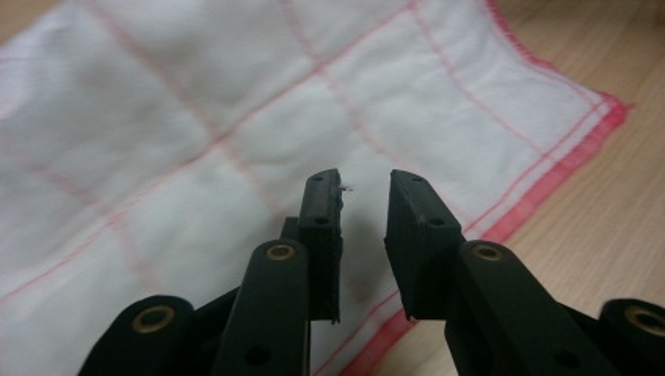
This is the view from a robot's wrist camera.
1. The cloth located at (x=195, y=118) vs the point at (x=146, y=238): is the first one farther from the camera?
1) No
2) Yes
2
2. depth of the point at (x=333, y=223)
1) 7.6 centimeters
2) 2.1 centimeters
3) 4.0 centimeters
1
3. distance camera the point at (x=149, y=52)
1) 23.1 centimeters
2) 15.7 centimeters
2
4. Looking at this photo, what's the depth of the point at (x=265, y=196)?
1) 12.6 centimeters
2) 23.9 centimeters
1
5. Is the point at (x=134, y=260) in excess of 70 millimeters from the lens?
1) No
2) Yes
2
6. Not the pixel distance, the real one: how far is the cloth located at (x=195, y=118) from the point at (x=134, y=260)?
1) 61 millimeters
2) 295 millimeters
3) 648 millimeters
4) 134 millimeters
1
